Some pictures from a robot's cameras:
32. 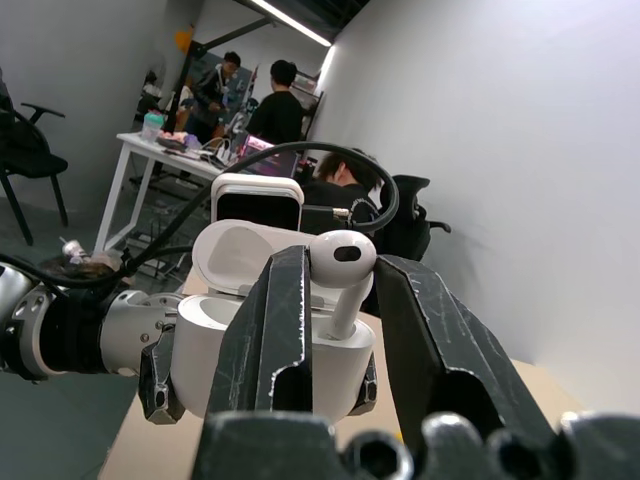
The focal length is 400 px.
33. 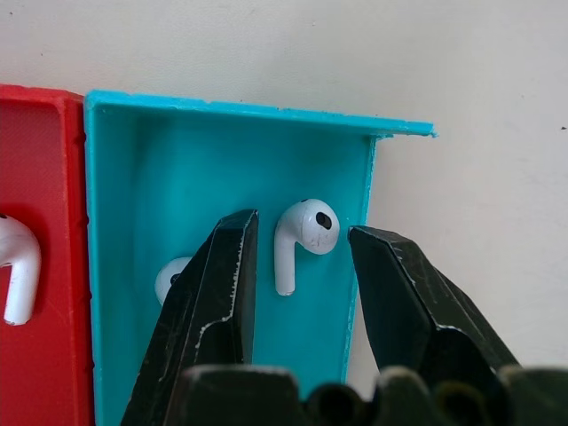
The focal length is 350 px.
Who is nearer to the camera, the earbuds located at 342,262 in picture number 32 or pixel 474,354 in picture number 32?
pixel 474,354 in picture number 32
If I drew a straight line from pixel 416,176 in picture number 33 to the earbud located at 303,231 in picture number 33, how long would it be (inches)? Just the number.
1.7
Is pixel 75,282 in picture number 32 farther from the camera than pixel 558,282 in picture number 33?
yes
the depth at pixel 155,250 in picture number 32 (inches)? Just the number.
10.7
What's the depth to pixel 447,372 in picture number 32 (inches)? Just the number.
2.4
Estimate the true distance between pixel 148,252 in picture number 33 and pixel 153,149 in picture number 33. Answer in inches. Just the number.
1.2
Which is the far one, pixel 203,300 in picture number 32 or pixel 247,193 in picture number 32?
pixel 247,193 in picture number 32
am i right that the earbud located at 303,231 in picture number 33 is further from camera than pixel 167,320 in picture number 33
yes
